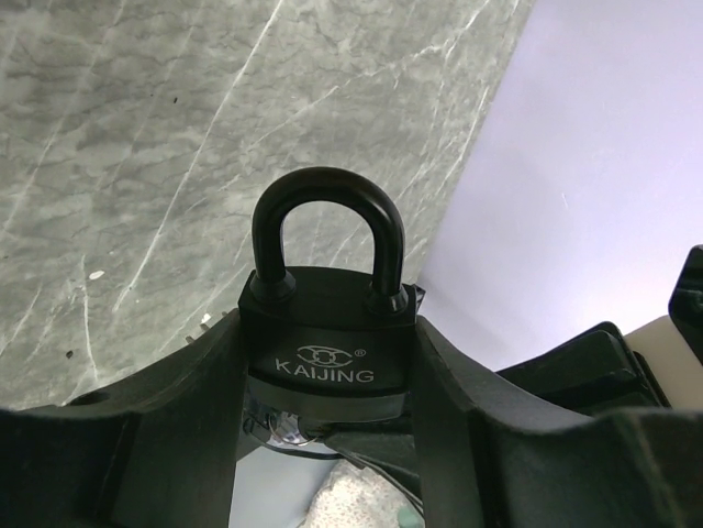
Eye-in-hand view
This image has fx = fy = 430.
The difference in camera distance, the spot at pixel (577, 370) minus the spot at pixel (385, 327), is 0.047 m.
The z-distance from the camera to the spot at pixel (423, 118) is 0.461 m.
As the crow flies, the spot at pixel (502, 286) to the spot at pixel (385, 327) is 0.602 m.
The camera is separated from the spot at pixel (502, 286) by 0.678 m.
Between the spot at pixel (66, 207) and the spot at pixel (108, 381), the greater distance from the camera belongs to the spot at pixel (108, 381).
